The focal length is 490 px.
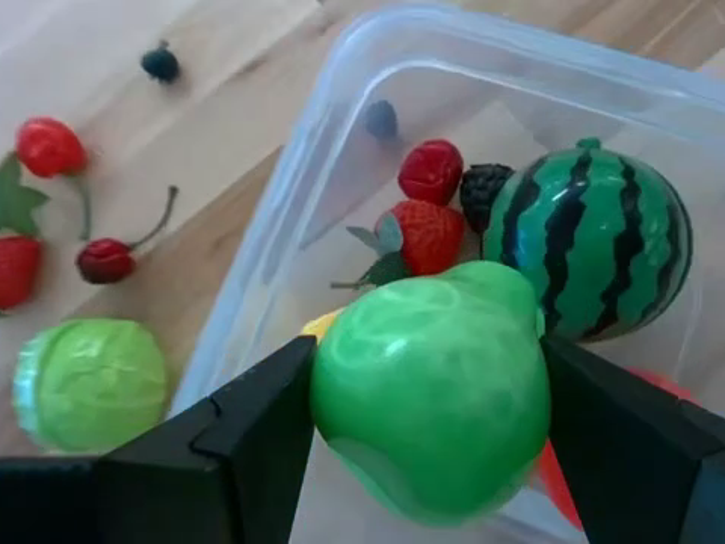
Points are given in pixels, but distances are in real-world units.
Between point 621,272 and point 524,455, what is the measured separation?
0.213ft

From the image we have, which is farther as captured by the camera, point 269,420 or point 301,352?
point 301,352

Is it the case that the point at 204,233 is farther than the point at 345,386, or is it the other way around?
the point at 204,233

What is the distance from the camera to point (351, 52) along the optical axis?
0.225m

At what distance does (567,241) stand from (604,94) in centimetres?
11.3

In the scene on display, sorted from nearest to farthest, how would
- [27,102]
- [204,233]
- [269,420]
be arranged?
[269,420] → [204,233] → [27,102]

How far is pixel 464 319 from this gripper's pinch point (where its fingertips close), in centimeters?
2.5

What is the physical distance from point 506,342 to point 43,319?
0.724 feet

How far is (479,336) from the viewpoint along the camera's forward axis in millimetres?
84

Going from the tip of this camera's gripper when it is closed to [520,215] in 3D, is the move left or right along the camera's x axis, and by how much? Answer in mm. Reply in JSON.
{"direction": "right", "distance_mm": 25}

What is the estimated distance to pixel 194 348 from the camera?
0.696 ft

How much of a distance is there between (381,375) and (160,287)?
166 millimetres

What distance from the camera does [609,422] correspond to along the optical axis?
0.075 meters

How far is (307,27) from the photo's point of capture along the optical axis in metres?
0.231

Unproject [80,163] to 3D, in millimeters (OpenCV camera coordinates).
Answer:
(-129, -49, 231)

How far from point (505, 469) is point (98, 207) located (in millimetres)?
219

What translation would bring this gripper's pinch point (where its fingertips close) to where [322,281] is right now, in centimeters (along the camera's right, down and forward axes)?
(-3.3, -1.6, 9.9)

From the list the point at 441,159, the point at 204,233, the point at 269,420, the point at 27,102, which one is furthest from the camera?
the point at 27,102

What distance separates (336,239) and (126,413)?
0.338 feet

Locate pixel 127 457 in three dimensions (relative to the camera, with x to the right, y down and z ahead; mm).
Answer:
(-26, 21, 56)

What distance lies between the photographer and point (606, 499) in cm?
7.6

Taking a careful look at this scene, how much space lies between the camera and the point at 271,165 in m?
0.221

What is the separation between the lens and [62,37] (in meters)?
0.254

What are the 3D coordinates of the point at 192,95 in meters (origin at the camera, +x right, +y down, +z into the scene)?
(-0.079, -0.082, 0.234)

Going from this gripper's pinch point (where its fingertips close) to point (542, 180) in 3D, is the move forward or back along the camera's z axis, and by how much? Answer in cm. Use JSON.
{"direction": "forward", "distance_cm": 1.9}

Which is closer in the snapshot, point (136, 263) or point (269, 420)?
point (269, 420)

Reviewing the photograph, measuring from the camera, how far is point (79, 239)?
23.1 centimetres
